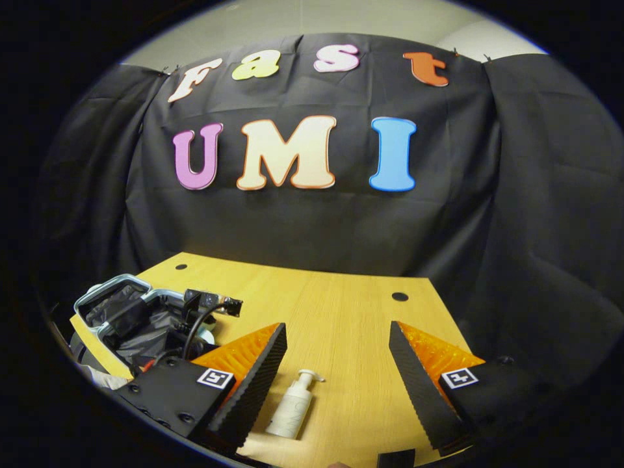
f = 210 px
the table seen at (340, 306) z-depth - 54.1 centimeters
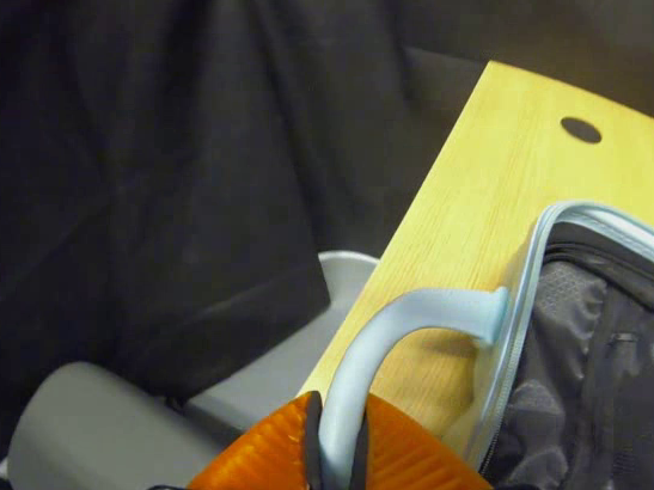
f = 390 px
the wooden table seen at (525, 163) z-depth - 34.9 centimeters
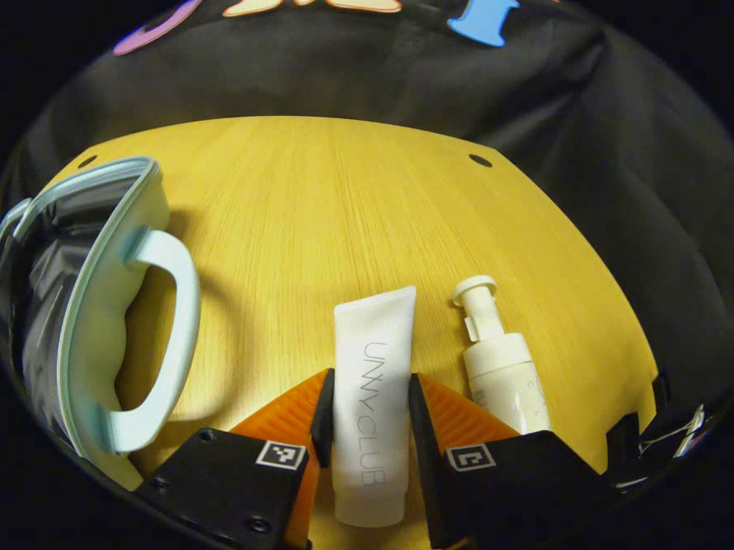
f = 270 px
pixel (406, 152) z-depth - 39.7 centimeters
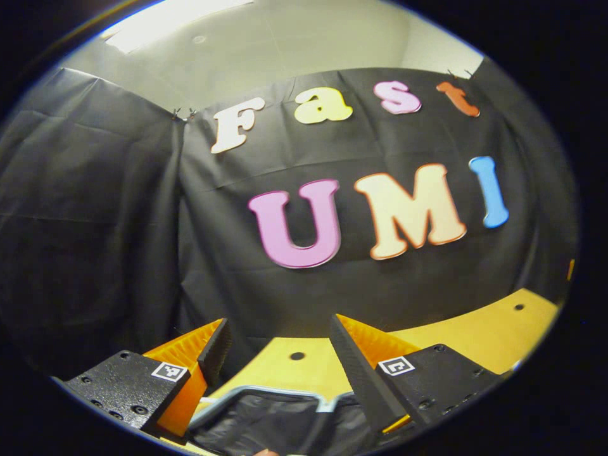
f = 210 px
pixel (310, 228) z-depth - 74.6 centimeters
